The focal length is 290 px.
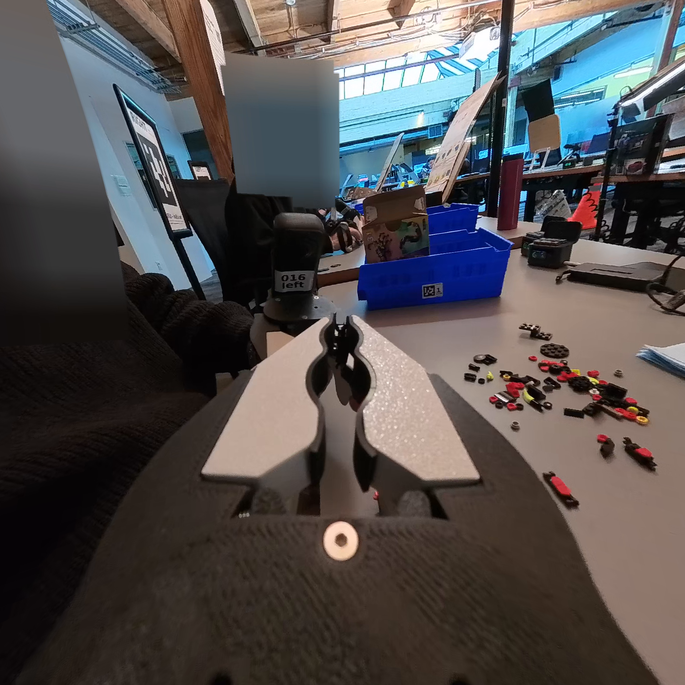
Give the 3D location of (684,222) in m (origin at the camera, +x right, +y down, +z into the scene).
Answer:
(1.753, -0.617, 1.474)

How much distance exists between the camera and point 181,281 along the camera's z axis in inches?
178.88

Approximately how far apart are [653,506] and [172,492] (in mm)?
315

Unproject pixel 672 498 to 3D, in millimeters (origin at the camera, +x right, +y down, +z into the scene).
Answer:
(244, 115, 212)

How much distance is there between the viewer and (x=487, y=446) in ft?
0.232

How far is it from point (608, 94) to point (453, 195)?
3.090 metres

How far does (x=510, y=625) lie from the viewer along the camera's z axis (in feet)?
0.135

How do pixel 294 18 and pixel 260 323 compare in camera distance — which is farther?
pixel 294 18

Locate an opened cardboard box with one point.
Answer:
[396, 229]

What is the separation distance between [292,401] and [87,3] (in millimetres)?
5765

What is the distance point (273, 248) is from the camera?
0.848ft

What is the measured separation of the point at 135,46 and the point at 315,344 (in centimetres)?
663.3

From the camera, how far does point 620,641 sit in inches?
1.69

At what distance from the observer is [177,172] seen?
4.893 metres

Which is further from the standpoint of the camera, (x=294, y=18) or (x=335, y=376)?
(x=294, y=18)

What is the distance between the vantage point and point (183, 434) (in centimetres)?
7.3

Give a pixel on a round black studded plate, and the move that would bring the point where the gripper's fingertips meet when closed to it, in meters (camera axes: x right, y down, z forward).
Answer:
(554, 349), offset (0.287, 0.024, 0.237)

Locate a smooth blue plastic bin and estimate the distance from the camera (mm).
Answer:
(434,274), 562 mm

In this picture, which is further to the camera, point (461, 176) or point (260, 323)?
point (461, 176)

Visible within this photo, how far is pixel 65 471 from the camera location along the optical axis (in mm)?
193
